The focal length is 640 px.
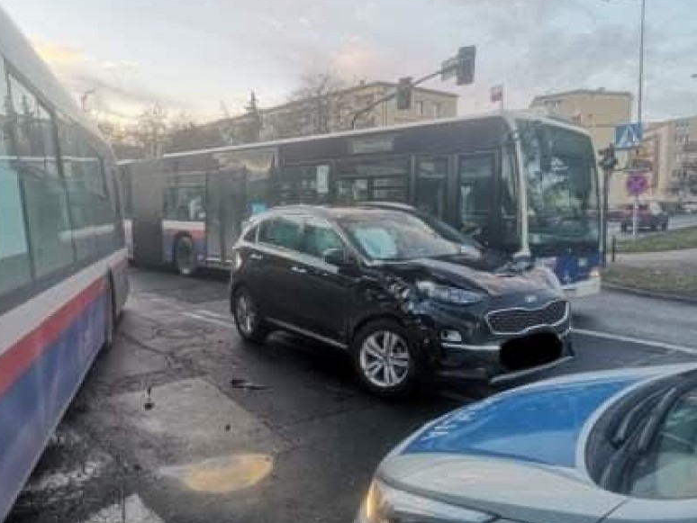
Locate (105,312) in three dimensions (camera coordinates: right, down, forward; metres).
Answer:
(-2.70, 0.57, 7.13)

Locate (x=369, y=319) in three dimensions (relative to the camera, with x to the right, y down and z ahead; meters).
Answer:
(0.19, 0.52, 5.77)

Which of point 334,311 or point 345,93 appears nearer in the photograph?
point 334,311

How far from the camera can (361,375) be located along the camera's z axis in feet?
19.1

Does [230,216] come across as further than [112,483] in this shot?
Yes

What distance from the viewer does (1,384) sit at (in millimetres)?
2898

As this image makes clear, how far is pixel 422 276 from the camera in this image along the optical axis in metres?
5.45

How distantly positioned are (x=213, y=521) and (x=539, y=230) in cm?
644

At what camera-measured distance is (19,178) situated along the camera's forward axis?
3465mm

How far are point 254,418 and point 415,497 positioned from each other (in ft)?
11.0

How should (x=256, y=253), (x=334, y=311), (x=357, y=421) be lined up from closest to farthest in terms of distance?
(x=357, y=421) → (x=334, y=311) → (x=256, y=253)

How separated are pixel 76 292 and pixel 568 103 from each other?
78.2 m

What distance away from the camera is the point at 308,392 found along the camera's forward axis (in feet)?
19.3

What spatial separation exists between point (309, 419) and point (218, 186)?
10.4 metres

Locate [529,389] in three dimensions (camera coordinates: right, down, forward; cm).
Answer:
(85, 60, 298)

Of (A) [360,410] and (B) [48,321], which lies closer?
(B) [48,321]

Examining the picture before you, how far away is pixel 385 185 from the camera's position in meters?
10.6

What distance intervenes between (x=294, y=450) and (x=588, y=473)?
9.71ft

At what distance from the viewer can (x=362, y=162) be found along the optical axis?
1100 cm

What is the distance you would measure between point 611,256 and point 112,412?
16.7 m

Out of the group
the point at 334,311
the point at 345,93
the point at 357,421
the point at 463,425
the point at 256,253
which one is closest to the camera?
the point at 463,425

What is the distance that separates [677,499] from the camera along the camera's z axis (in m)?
1.67

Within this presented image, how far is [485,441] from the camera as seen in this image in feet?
7.58
